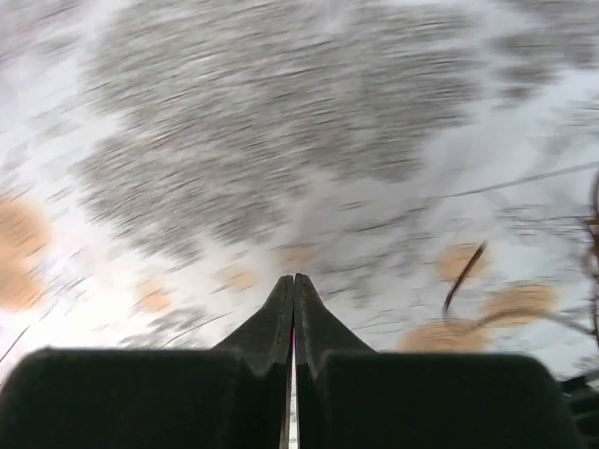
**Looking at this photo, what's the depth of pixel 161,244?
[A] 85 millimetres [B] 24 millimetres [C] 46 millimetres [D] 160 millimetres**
D

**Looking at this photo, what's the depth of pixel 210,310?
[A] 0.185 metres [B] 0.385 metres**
A

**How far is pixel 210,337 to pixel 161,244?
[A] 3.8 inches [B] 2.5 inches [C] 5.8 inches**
B

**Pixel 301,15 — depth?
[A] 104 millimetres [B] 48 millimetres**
A

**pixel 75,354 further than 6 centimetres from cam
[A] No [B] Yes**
A

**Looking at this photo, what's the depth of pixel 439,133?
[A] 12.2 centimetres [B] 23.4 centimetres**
A

